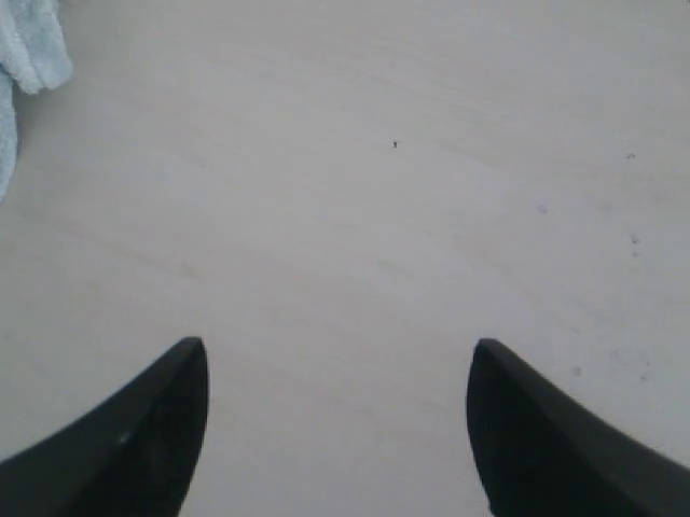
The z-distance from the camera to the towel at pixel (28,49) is 27.7 centimetres.
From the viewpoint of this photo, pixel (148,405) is 8.6 centimetres away.
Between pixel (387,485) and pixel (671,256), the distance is 16.0 centimetres.
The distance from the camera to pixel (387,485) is 24.2 centimetres.
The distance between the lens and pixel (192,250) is 28.1 centimetres.
